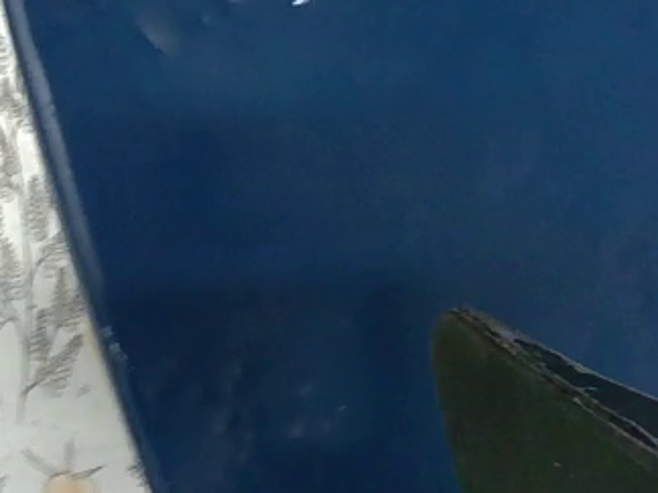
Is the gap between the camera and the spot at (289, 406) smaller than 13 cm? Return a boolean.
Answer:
False
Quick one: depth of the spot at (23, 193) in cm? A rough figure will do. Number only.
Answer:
24
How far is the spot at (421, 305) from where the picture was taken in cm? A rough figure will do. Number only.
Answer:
21
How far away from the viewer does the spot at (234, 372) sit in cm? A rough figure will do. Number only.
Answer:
19
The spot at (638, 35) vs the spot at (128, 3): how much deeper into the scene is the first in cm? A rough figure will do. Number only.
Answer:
3
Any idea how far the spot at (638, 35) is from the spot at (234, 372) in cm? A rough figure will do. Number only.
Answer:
12
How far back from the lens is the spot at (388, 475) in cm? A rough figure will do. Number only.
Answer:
21
